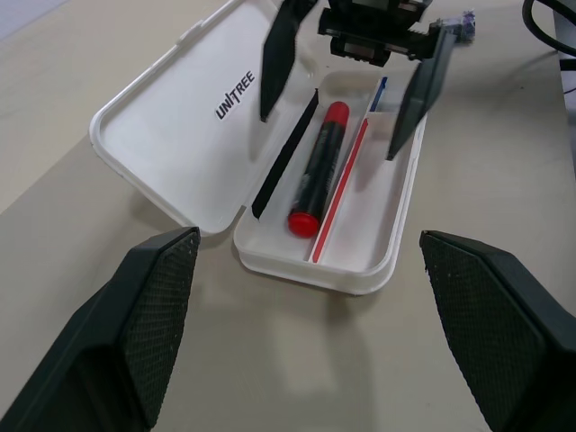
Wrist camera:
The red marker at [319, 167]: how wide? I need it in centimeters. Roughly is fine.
Looks like 2cm.
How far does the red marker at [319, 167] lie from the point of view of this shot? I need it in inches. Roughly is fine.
Roughly 9in from the viewpoint.
